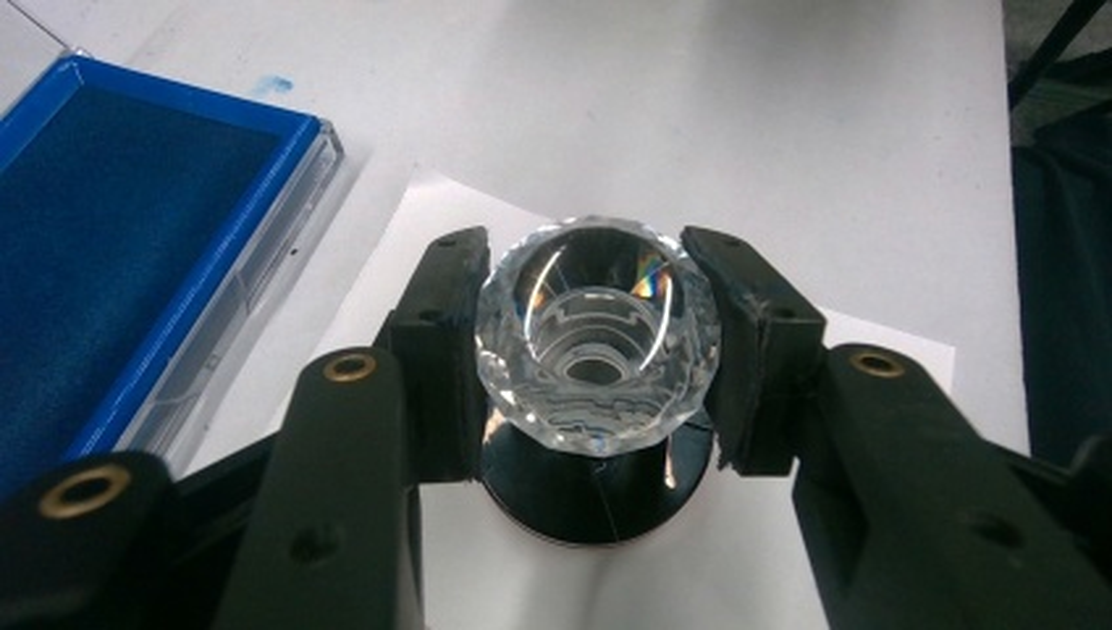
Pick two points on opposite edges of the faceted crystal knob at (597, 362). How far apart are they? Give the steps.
Actual size ≈ 3.8 cm
Endpoints: (597, 219), (597, 455)
Apparent size = 455 − 219 = 236 px
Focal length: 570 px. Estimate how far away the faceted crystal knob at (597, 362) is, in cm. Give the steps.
Depth = focal length × actual size / apparent size = 570 × 3.8 / 236 = 9.2 cm
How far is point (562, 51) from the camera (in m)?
0.189
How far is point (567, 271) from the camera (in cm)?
9.4
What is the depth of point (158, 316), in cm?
13.2
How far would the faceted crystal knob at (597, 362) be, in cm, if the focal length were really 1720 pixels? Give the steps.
Depth = focal length × actual size / apparent size = 1720 × 3.8 / 236 = 27.7 cm
